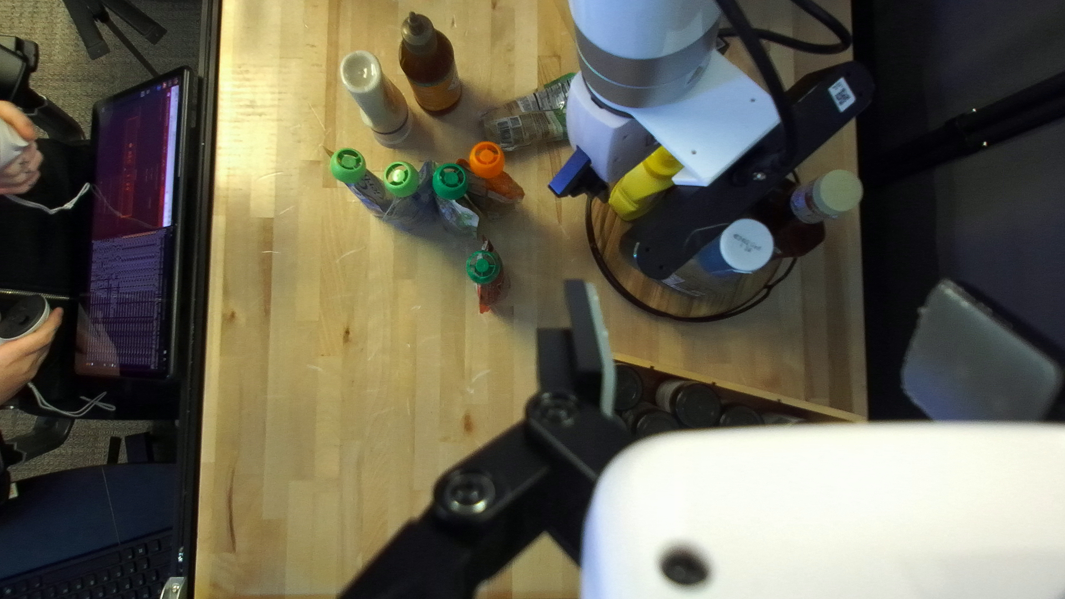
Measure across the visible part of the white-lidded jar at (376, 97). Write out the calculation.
True span ≈ 4.3 cm
Edges: (360, 106), (396, 87)
Span in pixels = √((396 − 360)² + (106 − 87)²) = 41 px
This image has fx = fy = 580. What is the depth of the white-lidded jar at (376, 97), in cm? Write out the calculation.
Depth = focal length × true span ÷ span in pixels = 580 × 4.3 ÷ 41 = 60.8 cm
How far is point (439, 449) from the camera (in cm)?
66.6
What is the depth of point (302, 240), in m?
0.684
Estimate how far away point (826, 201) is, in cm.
45.7
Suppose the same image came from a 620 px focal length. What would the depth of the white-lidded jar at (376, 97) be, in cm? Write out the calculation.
Depth = focal length × true span ÷ span in pixels = 620 × 4.3 ÷ 41 = 65.0 cm
